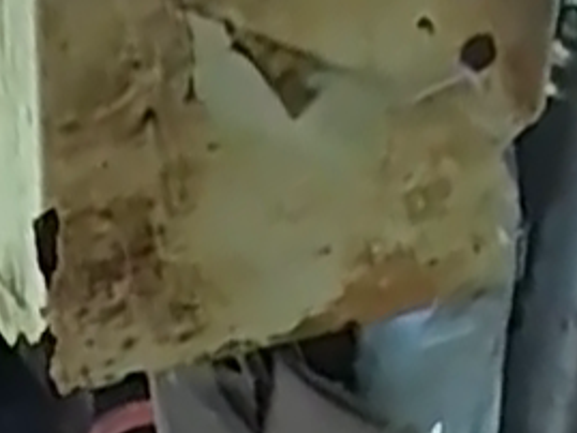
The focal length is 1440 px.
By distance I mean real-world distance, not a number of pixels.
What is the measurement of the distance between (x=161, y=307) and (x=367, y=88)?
4.09 inches

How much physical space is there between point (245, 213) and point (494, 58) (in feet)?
0.359

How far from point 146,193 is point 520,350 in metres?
0.265

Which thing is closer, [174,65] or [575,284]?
[174,65]

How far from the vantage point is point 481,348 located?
579mm

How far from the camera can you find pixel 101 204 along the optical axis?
46.6cm

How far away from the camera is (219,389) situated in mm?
694

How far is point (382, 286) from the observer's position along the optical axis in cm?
54.0

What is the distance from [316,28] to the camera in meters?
0.483

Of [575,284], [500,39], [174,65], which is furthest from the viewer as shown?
[575,284]

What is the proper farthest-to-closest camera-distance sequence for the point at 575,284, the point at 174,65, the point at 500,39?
1. the point at 575,284
2. the point at 500,39
3. the point at 174,65

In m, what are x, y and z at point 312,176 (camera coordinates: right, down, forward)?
(0.008, -0.014, 0.502)

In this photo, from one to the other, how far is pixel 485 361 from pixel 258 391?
5.49 inches

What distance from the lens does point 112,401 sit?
6.670 ft

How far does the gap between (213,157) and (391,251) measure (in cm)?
9.4

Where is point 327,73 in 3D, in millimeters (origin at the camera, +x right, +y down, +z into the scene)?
(13, -48, 489)

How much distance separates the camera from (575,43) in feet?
2.058

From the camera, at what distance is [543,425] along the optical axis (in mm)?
673

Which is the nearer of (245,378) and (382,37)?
(382,37)

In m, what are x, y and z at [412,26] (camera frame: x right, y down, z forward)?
(0.043, -0.065, 0.499)

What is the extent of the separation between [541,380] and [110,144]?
0.956ft

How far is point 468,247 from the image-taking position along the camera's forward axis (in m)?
0.556
